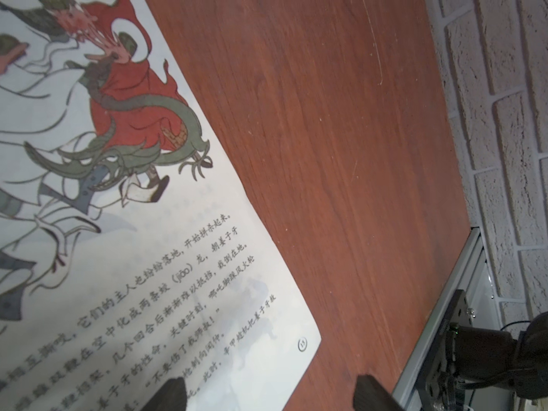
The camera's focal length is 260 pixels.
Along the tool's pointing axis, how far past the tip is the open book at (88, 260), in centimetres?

Roughly 2.3 centimetres.

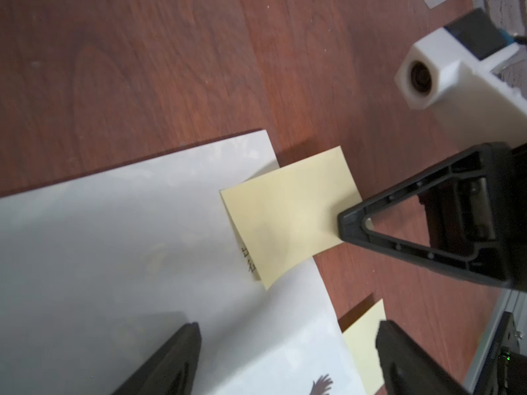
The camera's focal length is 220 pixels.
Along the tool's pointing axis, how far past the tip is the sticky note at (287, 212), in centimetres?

Roughly 5.0 centimetres.

